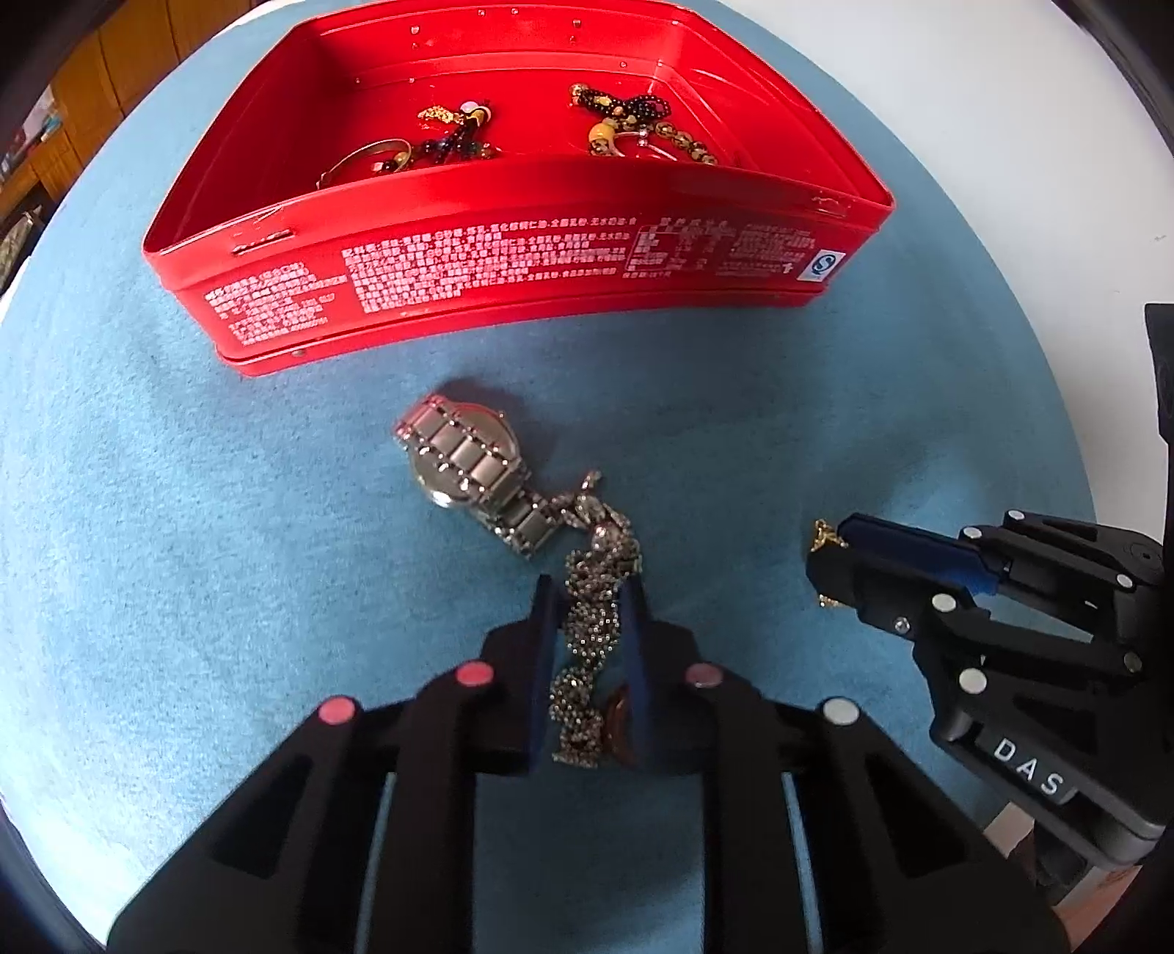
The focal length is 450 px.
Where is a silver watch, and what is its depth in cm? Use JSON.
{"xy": [462, 448], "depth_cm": 11.6}
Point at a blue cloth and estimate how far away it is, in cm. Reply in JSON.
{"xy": [221, 551], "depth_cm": 10.4}
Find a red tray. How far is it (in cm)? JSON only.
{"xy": [291, 273], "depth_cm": 8.8}
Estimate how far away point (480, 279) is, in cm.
11.8
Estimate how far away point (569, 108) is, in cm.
18.9
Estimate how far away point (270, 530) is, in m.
0.109
